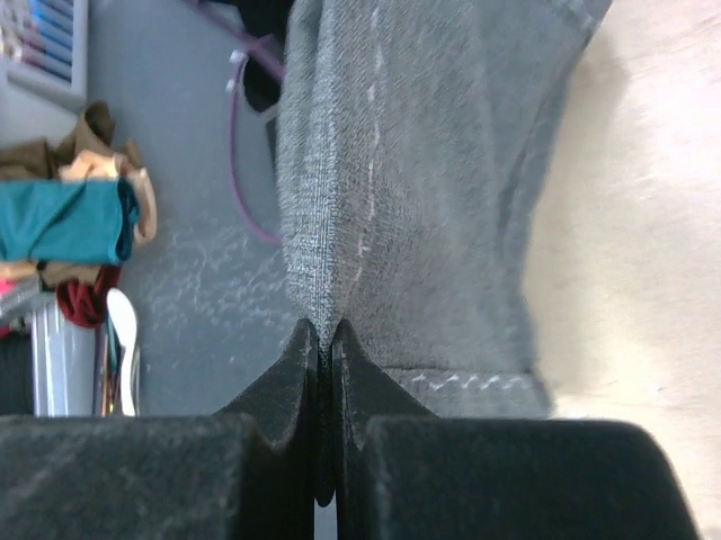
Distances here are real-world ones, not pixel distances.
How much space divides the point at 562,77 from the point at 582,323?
0.493 feet

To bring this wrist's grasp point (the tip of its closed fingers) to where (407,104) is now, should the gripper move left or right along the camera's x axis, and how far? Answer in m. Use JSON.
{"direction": "right", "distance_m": 0.026}

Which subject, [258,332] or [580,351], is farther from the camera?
[258,332]

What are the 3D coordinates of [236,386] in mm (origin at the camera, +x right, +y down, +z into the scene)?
(-113, 105, 434)

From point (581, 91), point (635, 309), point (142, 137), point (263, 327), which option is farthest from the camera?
point (142, 137)

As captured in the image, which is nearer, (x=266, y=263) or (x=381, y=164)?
(x=381, y=164)

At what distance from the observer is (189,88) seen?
0.525m

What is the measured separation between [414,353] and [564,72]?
227 millimetres

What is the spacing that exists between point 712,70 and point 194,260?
16.87 inches

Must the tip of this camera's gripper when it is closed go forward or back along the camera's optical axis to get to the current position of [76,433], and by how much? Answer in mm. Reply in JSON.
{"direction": "back", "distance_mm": 117}

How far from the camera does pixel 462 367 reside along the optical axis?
189 millimetres

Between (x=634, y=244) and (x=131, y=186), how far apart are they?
1.496 feet

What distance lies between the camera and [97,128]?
0.576m

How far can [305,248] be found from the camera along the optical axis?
0.429ft

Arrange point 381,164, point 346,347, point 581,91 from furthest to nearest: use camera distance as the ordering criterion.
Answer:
point 581,91
point 381,164
point 346,347

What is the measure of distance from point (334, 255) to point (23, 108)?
1.975 ft

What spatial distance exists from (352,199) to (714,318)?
0.235 metres

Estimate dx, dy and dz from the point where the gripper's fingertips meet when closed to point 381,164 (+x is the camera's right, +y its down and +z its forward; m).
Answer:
(0.017, -0.050, 0.004)

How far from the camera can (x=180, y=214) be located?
0.505m

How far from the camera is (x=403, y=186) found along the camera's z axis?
162 millimetres

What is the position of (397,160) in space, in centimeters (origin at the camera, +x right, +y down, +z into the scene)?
(1.1, -3.5, 15.9)

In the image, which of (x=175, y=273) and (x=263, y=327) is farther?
(x=175, y=273)

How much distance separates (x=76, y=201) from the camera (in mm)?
522

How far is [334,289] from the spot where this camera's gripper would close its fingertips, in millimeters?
25

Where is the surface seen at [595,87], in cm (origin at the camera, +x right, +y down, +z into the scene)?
(14.6, -11.4, 31.4)

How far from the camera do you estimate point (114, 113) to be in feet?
1.959

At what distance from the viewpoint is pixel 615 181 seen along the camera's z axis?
0.301 meters
